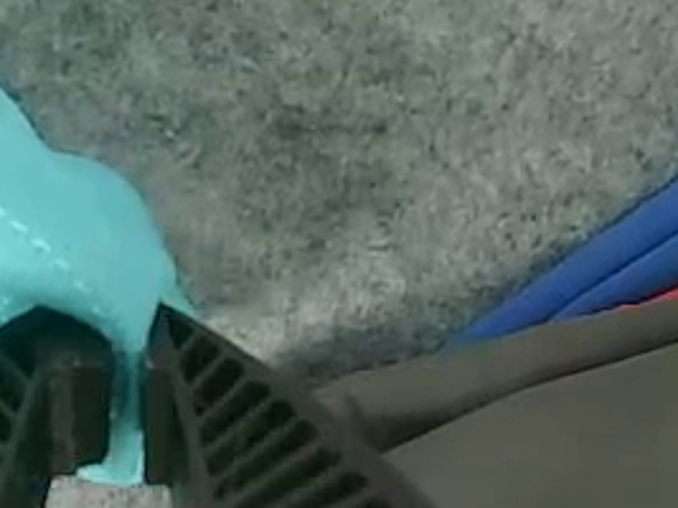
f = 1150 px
Which is at a greater distance from the camera, the surface at column 107, row 120 or the surface at column 120, row 280? Reply in plain English.
The surface at column 107, row 120, it's more distant.
Camera-to-surface at column 498, row 443 range? Reply in plain English.
Looks like 22 cm.
How much is the distance from the surface at column 382, row 36 to the surface at column 305, row 367? Reply in plain English.
7 cm or so.
Taking depth into account, what's the distance between the surface at column 498, row 443 and the surface at column 115, row 125? Reply in plain English.
It comes to 10 cm.
What's the z-distance of the surface at column 305, row 367 from the camera? Reply in plain English.
I'd estimate 26 cm.
Tell me the distance between the camera and the surface at column 115, row 125. Reply in plain English.
The depth is 23 cm.
